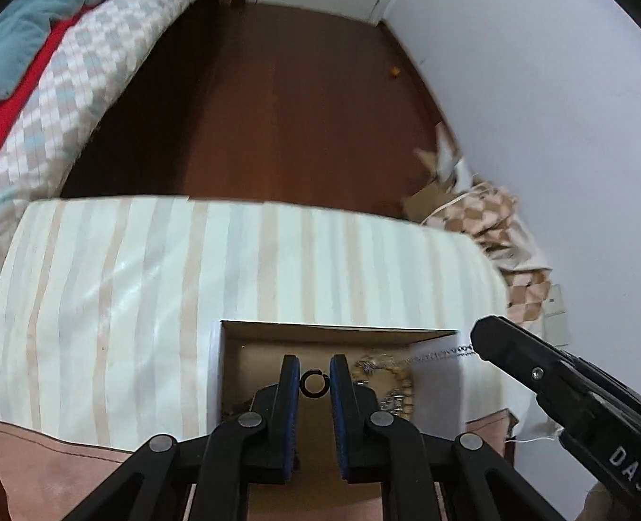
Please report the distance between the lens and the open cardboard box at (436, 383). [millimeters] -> The camera is 213 mm from the open cardboard box at (436, 383).
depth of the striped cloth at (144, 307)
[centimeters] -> Approximately 20.7 cm.
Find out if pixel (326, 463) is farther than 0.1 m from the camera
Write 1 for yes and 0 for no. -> 1
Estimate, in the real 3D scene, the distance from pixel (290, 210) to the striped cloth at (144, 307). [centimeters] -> Best guess: 16.1 cm.
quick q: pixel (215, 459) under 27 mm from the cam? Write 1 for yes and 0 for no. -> 0
